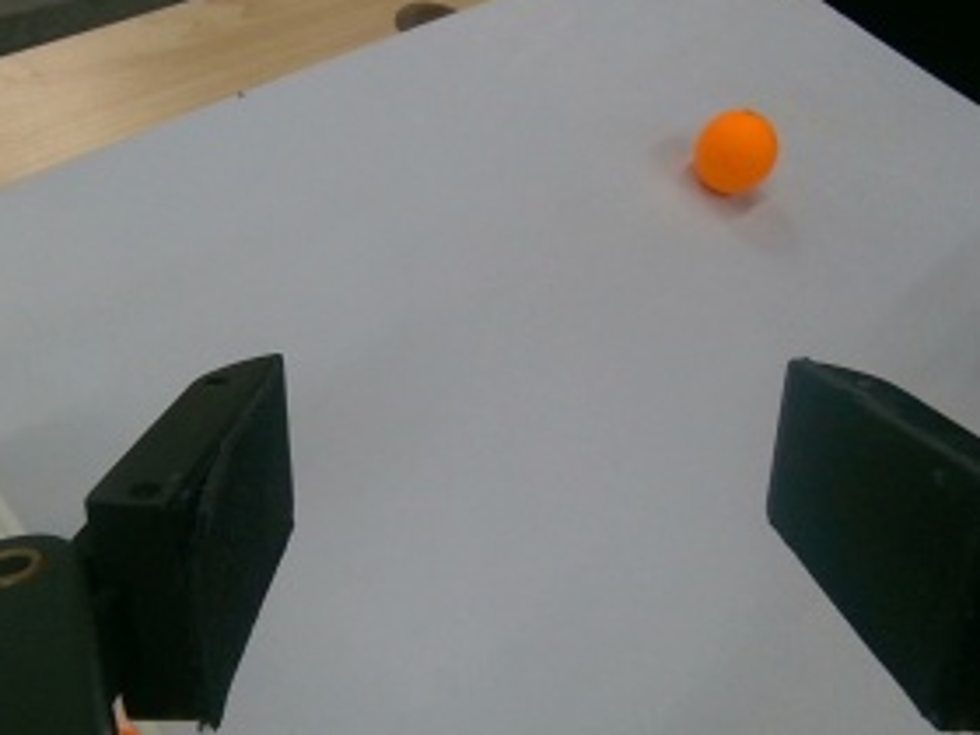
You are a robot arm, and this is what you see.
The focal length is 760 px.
Along the viewing direction, how far away is the small orange ball @ (736, 148)? In centimeters, please. Use a full sentence.
The scene depth at the small orange ball @ (736, 148) is 36.8 cm.

Width of the small orange ball @ (736, 148) greater than 2 cm? Reply YES or NO.
YES.

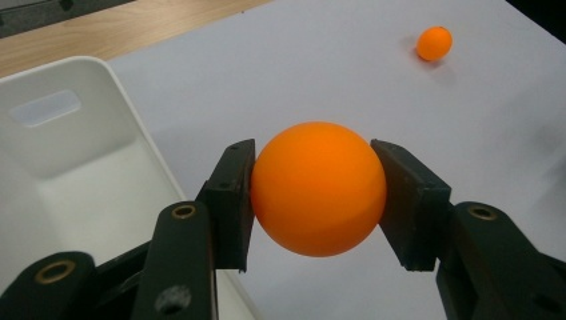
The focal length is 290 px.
Along the viewing direction, how far away is the small orange ball @ (435, 39)? In centimeters, please. Use a full sentence.
The scene depth at the small orange ball @ (435, 39) is 35.0 cm.

